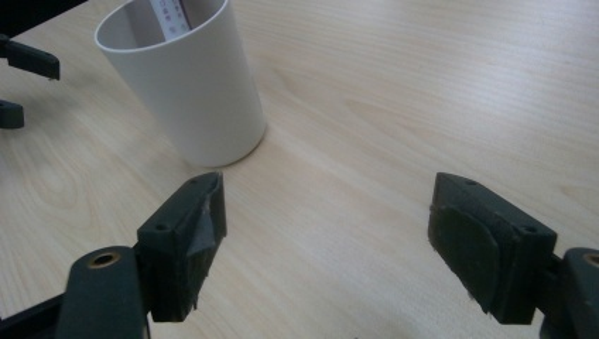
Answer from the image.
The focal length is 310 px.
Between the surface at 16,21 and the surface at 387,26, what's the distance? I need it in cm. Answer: Approx. 64.7 cm
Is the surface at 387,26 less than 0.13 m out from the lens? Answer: No
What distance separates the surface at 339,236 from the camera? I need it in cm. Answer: Approx. 17.6 cm
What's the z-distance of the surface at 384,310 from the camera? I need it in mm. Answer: Approx. 149 mm
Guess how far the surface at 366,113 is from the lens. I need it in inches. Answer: Approx. 9.1 in
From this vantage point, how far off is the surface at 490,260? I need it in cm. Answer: Approx. 7.1 cm
